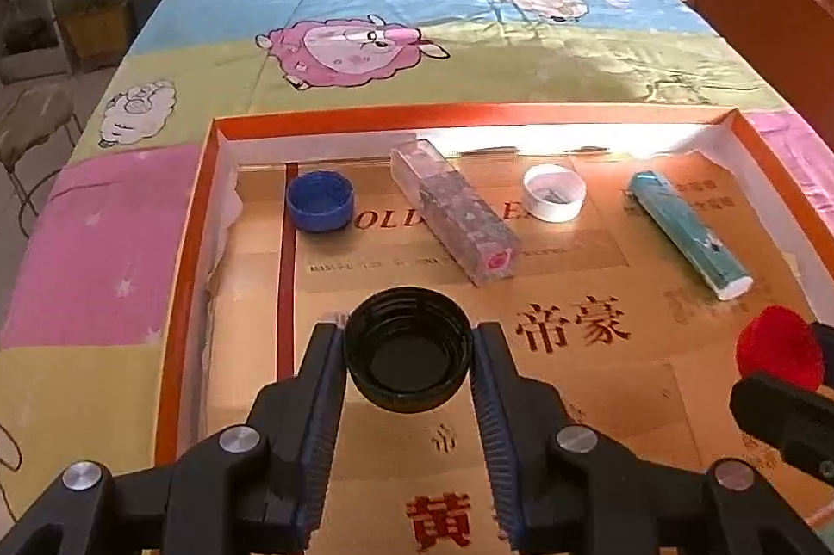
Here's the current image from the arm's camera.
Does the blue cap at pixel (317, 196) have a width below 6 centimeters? yes
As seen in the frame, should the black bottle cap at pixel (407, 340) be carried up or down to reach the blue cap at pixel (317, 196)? up
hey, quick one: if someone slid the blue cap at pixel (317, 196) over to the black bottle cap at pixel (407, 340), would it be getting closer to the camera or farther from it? closer
